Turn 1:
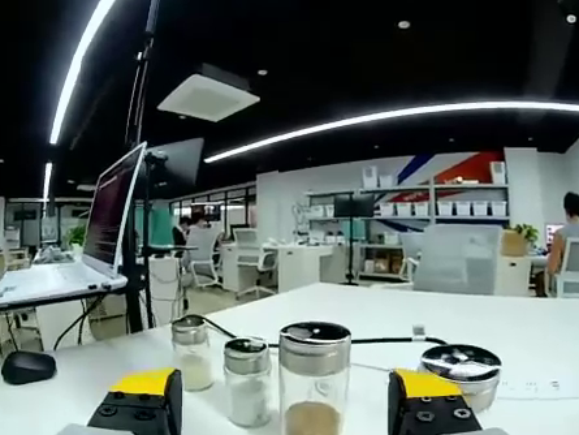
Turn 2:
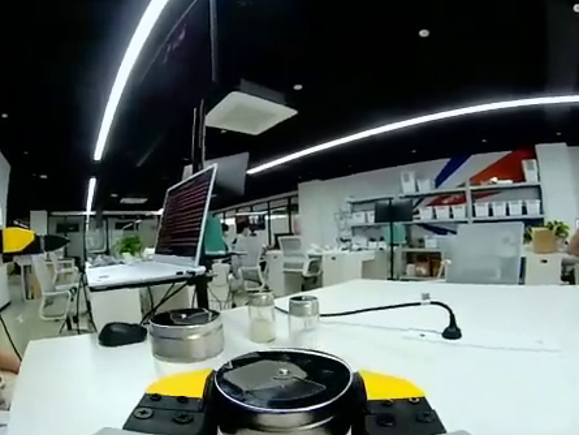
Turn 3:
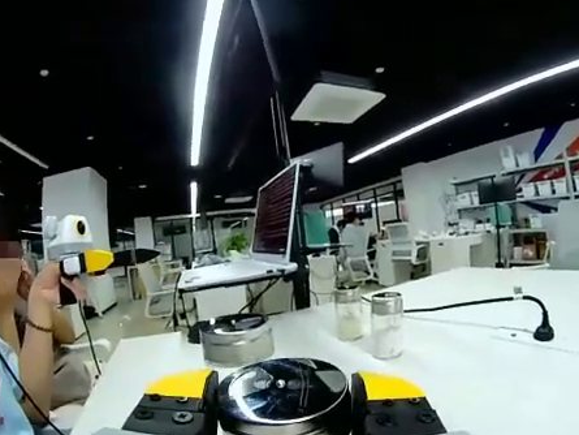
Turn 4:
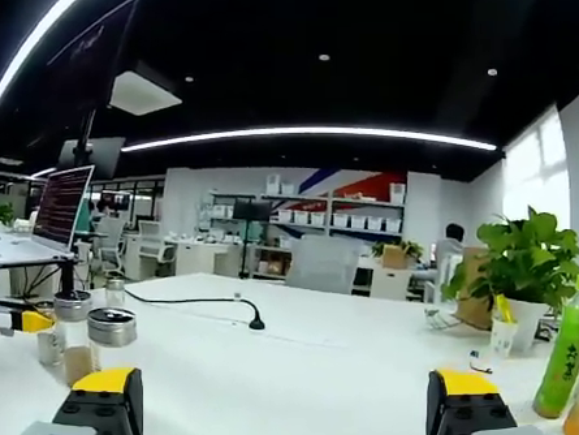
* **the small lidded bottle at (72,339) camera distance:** 22 cm
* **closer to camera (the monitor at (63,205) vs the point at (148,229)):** The monitor at (63,205)
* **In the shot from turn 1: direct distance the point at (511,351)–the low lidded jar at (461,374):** 37 cm
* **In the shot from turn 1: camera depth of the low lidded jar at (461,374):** 11 cm
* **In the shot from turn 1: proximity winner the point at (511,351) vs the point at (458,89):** The point at (511,351)
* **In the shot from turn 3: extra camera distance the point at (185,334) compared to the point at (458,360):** 25 cm
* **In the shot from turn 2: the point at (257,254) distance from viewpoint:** 290 cm
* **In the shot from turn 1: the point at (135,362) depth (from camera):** 33 cm
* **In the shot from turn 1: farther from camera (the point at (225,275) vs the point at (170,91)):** The point at (225,275)
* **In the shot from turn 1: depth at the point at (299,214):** 531 cm
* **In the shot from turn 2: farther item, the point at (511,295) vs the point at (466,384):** The point at (511,295)
